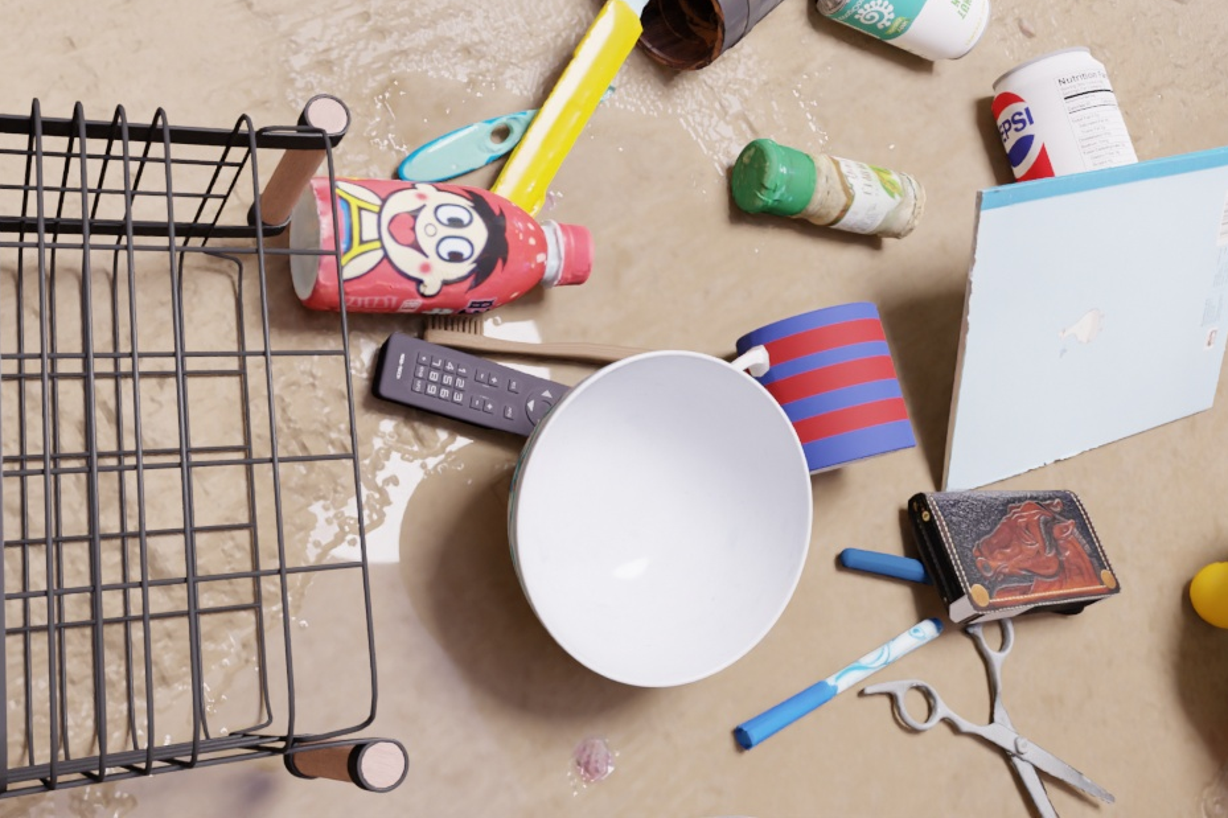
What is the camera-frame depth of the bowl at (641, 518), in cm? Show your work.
Edge pixels: (660, 351), (660, 687)
Real span across the view: about 15.3 cm
Apparent span = 687 - 351 = 336 px
Focal length: about 1210 px
Depth = focal length * real span / apparent span = 1210 * 15.3 / 336 = 55.1 cm
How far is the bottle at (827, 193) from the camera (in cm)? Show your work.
Edge pixels: (730, 170), (923, 208)
Real span across the view: about 11.1 cm
Apparent span = sqrt((923 - 730)^2 + (208 - 170)^2) = 197 px
Depth = focal length * real span / apparent span = 1210 * 11.1 / 197 = 68.2 cm
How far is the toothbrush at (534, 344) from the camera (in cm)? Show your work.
Edge pixels: (425, 323), (732, 355)
Real span across the view: about 15.4 cm
Apparent span = sqrt((732 - 425)^2 + (355 - 323)^2) = 309 px
Depth = focal length * real span / apparent span = 1210 * 15.4 / 309 = 60.3 cm
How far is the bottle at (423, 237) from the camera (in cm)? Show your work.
Edge pixels: (289, 244), (593, 252)
Real span across the view: about 14.1 cm
Apparent span = sqrt((593 - 289)^2 + (252 - 244)^2) = 304 px
Depth = focal length * real span / apparent span = 1210 * 14.1 / 304 = 56.1 cm
